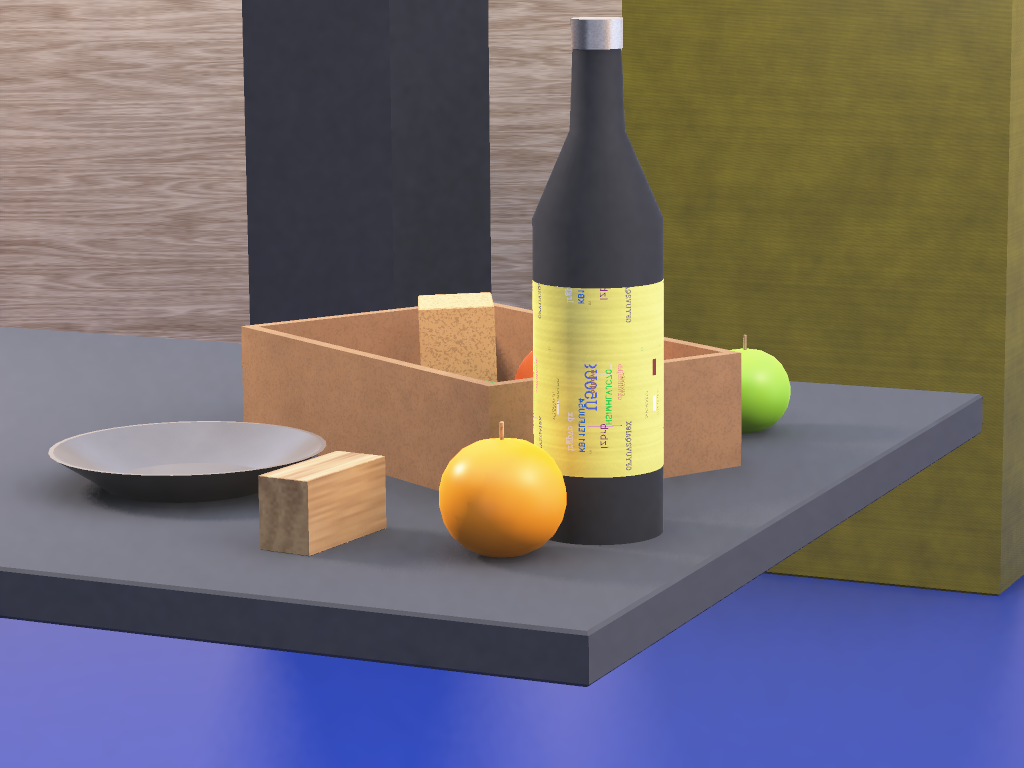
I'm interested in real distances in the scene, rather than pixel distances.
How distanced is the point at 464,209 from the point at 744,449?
97.33 inches

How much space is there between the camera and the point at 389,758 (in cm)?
337.6

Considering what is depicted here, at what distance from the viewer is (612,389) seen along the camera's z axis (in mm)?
1667

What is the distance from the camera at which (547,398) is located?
1.683 meters

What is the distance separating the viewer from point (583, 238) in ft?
5.422

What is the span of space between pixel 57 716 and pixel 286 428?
1.733 meters

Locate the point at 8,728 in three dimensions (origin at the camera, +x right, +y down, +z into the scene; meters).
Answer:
(-0.607, 0.415, 3.508)

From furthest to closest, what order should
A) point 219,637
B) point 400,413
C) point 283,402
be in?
point 283,402, point 400,413, point 219,637

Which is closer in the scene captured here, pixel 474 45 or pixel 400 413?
pixel 400 413

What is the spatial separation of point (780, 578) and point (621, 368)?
257.8 centimetres

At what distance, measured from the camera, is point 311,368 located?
1.944 metres

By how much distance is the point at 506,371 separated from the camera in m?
2.094

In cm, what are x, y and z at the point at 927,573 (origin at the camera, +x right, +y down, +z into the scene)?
(59.0, 26.9, 412.8)

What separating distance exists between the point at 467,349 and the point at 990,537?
7.540ft

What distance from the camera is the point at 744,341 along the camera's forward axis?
6.568ft

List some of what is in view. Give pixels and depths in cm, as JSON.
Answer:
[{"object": "block", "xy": [322, 503], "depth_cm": 166.9}, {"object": "plate", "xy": [185, 457], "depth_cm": 191.1}]

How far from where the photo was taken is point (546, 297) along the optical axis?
167.3cm
